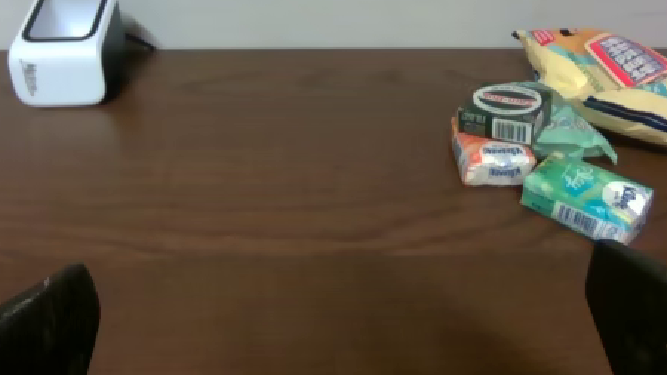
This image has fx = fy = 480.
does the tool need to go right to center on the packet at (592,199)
Yes
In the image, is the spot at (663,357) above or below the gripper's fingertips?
Below
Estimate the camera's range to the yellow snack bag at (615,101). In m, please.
0.388
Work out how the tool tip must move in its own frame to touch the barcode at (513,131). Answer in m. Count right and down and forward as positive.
0.146, 0.096, 0.276
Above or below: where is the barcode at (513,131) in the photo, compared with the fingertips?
Above
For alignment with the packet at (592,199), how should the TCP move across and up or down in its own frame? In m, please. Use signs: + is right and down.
0.179, 0.114
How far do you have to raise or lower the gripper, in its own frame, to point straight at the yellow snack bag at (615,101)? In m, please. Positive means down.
0.076
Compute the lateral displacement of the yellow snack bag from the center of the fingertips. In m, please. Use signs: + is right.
0.231
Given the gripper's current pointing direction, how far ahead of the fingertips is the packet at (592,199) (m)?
0.205
